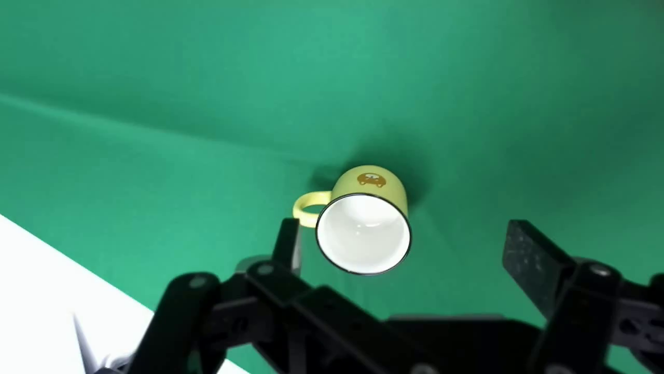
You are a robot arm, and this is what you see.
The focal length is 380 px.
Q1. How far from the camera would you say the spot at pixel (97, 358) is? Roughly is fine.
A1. Approximately 28 in.

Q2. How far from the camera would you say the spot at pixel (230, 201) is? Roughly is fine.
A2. Approximately 19 in.

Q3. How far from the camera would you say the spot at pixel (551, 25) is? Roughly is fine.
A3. Approximately 14 in.

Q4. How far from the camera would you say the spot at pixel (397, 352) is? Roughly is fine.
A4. Approximately 3 in.

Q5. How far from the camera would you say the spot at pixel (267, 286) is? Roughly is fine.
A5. Approximately 4 in.

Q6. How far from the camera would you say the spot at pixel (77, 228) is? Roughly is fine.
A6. Approximately 22 in.

